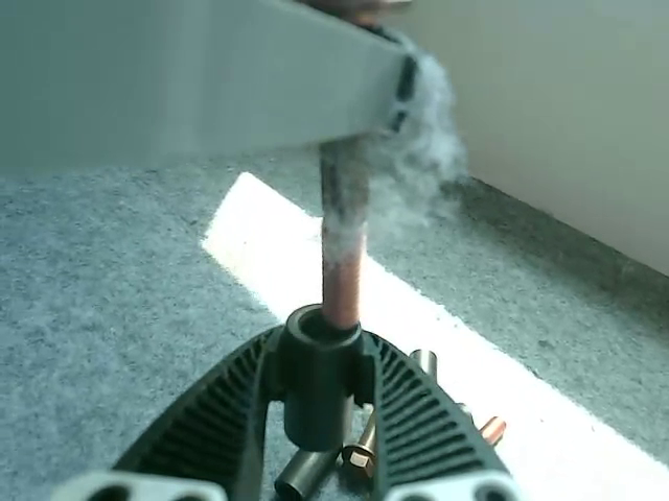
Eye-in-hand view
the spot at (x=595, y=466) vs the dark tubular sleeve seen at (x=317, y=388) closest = dark tubular sleeve seen at (x=317, y=388)
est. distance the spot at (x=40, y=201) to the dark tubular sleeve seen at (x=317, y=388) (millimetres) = 344
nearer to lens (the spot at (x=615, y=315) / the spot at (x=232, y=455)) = spot at (x=232, y=455)
